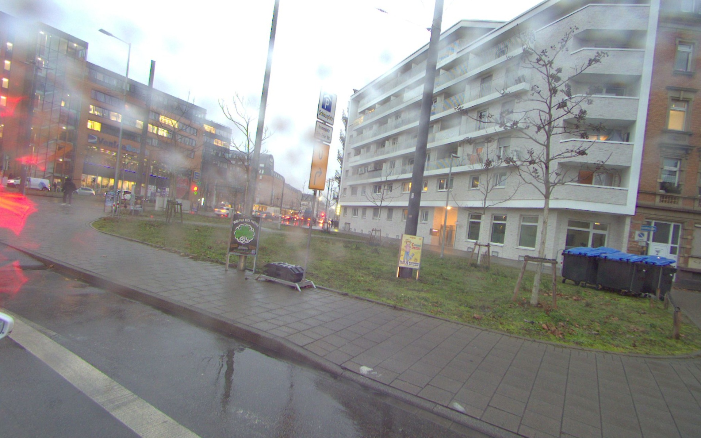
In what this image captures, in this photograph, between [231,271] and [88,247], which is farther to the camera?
[88,247]

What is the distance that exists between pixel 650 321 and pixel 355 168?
49.4 metres

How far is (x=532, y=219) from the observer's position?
27.7m

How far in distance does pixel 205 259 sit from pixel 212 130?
10160 mm

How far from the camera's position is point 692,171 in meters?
22.6

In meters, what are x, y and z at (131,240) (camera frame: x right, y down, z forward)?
(-6.58, 0.33, 10.75)

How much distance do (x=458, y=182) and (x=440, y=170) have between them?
2371 mm

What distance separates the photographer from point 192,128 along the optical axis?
17.9 metres

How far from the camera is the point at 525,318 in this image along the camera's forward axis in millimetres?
6951

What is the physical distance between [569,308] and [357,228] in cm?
4575

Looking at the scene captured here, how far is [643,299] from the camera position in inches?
483

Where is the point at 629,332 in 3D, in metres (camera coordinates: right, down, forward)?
(5.26, 1.89, 6.81)

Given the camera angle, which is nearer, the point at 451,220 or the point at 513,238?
the point at 513,238

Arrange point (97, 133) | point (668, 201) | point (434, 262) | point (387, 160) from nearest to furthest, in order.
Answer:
1. point (434, 262)
2. point (668, 201)
3. point (387, 160)
4. point (97, 133)

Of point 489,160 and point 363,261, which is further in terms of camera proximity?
point 363,261

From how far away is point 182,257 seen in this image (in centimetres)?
900

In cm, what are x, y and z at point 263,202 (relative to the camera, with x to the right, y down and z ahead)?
(-170, -48, 690)

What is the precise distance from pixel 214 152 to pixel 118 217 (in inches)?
404

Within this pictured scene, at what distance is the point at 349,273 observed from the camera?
32.0 feet

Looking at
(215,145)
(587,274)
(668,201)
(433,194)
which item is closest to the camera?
(215,145)

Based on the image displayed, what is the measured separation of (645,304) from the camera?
438 inches

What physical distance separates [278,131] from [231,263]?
3713 millimetres

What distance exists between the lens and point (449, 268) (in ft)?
47.1
